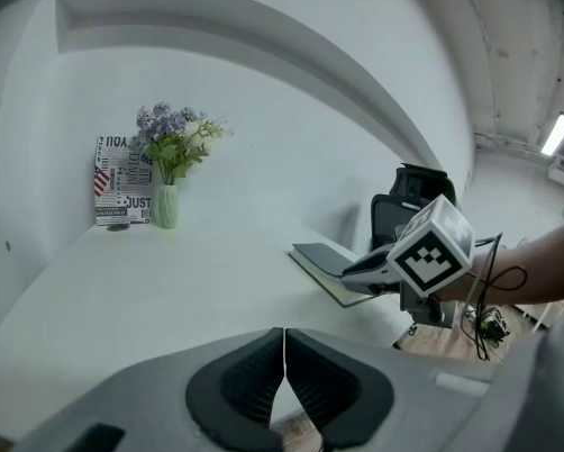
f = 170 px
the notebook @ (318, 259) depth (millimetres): 427
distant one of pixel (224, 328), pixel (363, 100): pixel (363, 100)
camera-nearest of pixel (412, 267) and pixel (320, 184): pixel (412, 267)
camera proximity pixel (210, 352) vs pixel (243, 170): pixel (210, 352)
